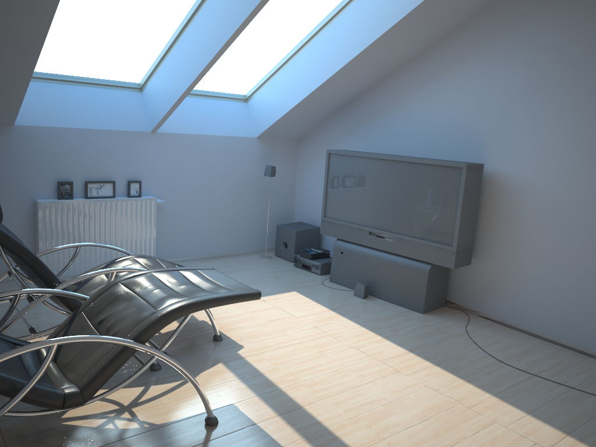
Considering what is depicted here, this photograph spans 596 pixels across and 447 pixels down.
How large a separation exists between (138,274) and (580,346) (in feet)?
11.6

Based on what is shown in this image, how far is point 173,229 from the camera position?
19.7 feet

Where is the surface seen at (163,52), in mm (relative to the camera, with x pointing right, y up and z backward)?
(-1362, 1727, -5219)

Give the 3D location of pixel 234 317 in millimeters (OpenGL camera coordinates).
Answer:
(-548, -816, -4479)

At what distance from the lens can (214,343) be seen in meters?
3.92

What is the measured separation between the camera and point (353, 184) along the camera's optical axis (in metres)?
5.46

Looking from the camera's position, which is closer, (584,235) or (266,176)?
(584,235)

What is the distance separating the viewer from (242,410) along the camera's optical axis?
119 inches

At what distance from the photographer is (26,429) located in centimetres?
271

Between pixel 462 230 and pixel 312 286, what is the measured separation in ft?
5.59

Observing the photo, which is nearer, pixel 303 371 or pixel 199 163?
pixel 303 371

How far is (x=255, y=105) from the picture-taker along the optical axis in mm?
6463

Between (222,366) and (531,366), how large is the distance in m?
2.31

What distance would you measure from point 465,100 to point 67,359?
404 cm

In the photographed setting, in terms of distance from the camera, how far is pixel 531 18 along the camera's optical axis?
438 cm

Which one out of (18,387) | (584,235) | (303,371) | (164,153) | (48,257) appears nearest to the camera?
(18,387)

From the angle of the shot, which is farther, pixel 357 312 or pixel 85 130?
pixel 85 130

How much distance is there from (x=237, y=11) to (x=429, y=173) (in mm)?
2195

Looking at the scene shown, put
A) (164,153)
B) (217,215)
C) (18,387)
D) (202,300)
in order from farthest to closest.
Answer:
1. (217,215)
2. (164,153)
3. (202,300)
4. (18,387)

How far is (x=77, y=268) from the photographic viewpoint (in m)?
5.29

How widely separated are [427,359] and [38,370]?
2708 mm

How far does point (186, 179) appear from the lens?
6.00 metres

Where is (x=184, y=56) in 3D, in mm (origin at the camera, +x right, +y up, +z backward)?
(-1084, 1589, -4918)
